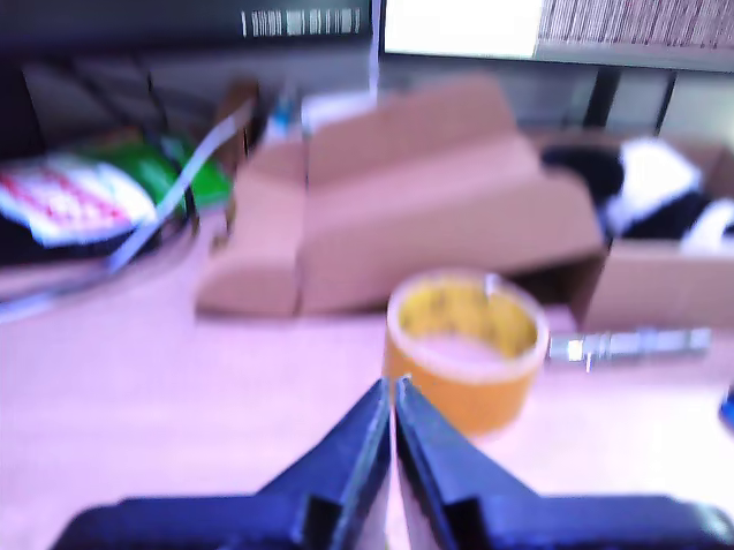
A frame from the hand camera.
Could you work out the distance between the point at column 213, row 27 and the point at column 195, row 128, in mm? 218
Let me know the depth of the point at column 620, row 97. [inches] 25.5
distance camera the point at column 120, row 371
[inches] 12.1
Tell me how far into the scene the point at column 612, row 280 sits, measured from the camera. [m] 0.321
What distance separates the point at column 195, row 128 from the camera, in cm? 62.4
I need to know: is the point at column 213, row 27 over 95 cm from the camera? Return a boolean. False
